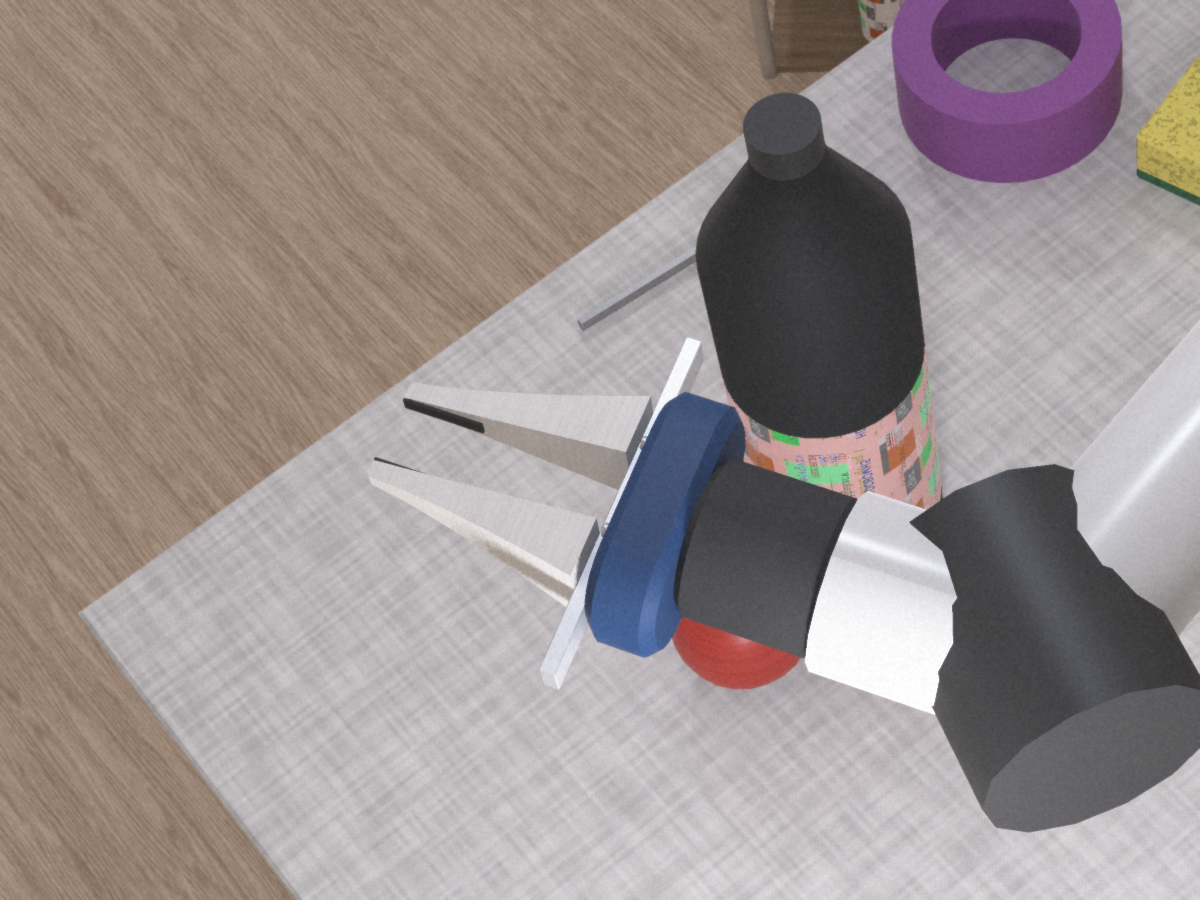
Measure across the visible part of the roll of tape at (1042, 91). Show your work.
Actual size ≈ 11.4 cm
Edges: (897, 91), (1122, 91)
Size in pixels = 1122 − 897 = 225 px
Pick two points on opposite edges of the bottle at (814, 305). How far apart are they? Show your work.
Actual size ≈ 8.6 cm
Edges: (708, 318), (918, 293)
Size in pixels = √((918 − 708)² + (318 − 293)²) = 211 px
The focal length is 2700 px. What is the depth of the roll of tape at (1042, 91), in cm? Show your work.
Distance = focal length × actual size / size in pixels = 2700 × 11.4 / 225 = 136.8 cm
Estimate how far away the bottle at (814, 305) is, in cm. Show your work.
Distance = focal length × actual size / size in pixels = 2700 × 8.6 / 211 = 110.0 cm
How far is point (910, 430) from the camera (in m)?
1.158
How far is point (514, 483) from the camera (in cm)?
133.2
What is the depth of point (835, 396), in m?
1.106
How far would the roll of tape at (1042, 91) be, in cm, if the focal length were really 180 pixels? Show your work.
Distance = focal length × actual size / size in pixels = 180 × 11.4 / 225 = 9.1 cm
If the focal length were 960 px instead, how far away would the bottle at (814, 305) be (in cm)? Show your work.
Distance = focal length × actual size / size in pixels = 960 × 8.6 / 211 = 39.1 cm
